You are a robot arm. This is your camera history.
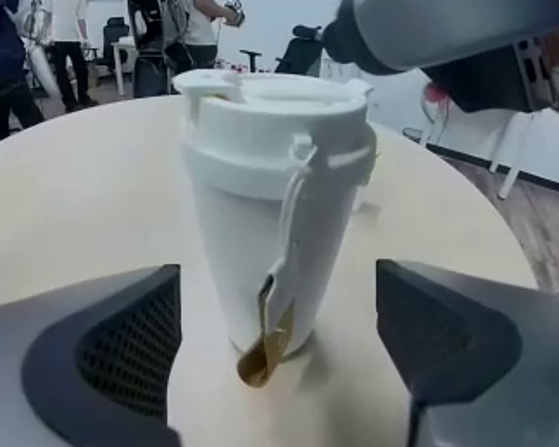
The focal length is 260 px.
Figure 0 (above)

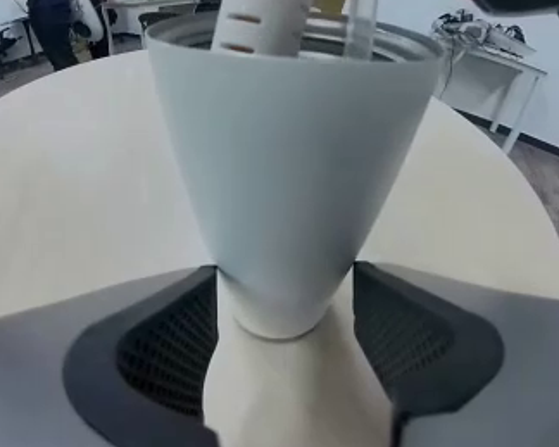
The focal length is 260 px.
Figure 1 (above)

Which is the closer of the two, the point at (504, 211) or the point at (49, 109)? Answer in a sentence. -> Of the point at (504, 211) and the point at (49, 109), nearest the camera position is the point at (504, 211).
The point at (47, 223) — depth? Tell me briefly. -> The point at (47, 223) sits 0.213 m from the camera.
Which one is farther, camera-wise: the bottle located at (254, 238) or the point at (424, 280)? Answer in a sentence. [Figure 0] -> In terms of distance to the camera, between the bottle located at (254, 238) and the point at (424, 280) the larger belongs to the bottle located at (254, 238).
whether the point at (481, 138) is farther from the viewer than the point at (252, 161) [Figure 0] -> Yes
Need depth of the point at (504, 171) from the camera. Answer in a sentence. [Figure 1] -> The z-distance from the camera to the point at (504, 171) is 0.291 m.
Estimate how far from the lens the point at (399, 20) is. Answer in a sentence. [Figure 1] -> The point at (399, 20) lies at roughly 1.712 m from the camera.
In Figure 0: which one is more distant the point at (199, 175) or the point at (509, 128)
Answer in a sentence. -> Looking at the point at (199, 175) and the point at (509, 128), the one further back is the point at (509, 128).
